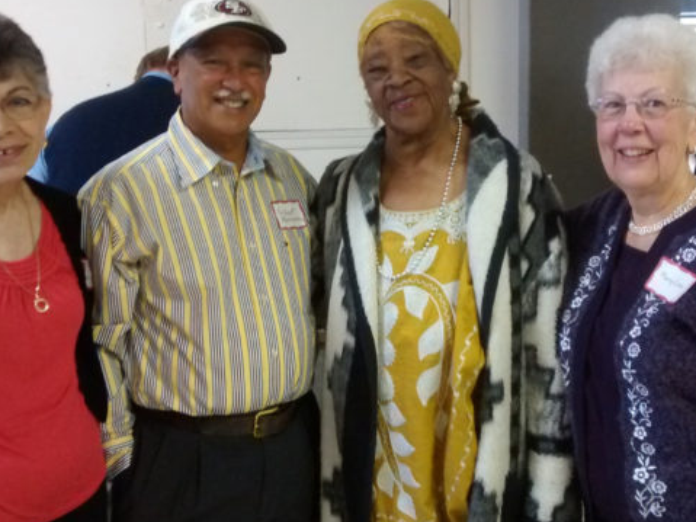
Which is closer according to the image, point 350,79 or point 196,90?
point 196,90

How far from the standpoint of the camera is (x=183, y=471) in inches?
63.1

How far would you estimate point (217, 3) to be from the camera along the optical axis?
163 centimetres

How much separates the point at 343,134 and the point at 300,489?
2223 millimetres

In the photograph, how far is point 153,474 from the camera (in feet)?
5.25

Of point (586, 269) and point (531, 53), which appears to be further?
point (531, 53)

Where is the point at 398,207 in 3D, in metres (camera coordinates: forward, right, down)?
(1.75, 0.11, -0.12)

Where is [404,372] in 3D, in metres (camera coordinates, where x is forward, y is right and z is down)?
(1.66, 0.12, 0.23)

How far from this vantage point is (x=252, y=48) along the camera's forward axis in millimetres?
1693

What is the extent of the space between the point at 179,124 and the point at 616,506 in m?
1.14

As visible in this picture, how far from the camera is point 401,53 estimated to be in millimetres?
1709

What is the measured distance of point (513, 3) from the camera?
11.6ft

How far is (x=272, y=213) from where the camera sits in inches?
67.9

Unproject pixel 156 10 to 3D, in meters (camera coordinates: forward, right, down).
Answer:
(3.52, -0.84, -1.10)

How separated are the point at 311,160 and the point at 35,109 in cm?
230

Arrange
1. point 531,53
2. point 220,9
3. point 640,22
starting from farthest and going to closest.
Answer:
1. point 531,53
2. point 220,9
3. point 640,22

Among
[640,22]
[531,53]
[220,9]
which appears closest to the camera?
[640,22]

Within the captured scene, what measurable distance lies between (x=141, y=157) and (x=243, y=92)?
0.25 m

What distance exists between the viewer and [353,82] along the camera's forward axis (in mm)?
3604

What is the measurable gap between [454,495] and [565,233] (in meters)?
0.60

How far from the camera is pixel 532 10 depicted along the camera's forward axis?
333 centimetres

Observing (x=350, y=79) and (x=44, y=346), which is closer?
(x=44, y=346)

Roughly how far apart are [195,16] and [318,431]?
94cm
